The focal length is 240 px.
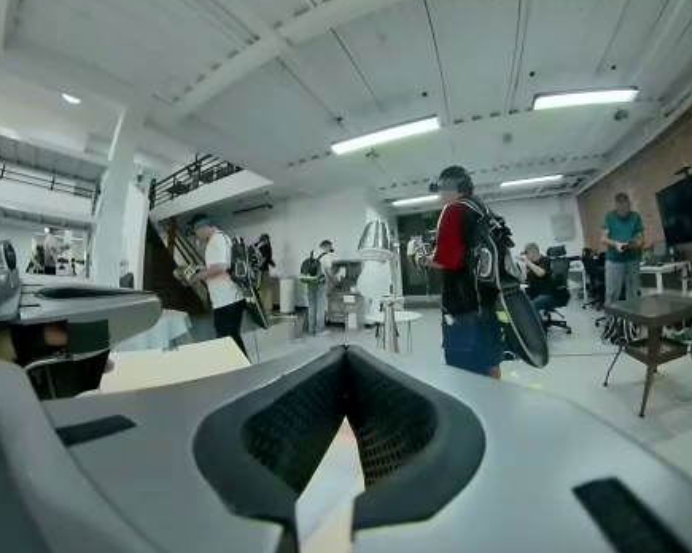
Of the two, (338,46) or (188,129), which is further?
(188,129)

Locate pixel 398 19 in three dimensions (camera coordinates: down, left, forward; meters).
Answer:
(-1.922, -0.403, 1.162)

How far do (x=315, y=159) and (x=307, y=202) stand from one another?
1.525m

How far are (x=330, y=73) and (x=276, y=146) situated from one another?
1.625 metres

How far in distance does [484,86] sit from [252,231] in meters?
5.274

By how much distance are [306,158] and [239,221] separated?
2.903 m

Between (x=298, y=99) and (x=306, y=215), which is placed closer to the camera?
(x=298, y=99)

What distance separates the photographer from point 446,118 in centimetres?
246.4

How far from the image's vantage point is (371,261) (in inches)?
14.79

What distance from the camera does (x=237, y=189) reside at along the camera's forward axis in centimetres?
440.6

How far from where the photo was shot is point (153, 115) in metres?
1.756

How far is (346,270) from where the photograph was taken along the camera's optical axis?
4.734 m

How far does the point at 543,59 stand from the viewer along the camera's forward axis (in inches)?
50.71

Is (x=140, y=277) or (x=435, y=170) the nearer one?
(x=140, y=277)

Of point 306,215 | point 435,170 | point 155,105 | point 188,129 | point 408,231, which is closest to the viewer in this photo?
point 155,105

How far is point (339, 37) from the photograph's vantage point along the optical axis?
1.347 metres

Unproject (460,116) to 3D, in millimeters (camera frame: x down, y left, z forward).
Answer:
(-1964, -1463, 2405)

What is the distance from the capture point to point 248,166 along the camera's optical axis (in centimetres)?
313.1

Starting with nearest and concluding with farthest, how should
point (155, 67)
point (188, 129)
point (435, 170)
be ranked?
point (155, 67), point (188, 129), point (435, 170)

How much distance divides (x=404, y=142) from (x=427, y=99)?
98.4 cm

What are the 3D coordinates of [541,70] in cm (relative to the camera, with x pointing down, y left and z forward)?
(-198.1, -201.4, 143.0)

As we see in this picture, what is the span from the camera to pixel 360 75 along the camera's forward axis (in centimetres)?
179.2

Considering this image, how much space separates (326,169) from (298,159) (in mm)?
582
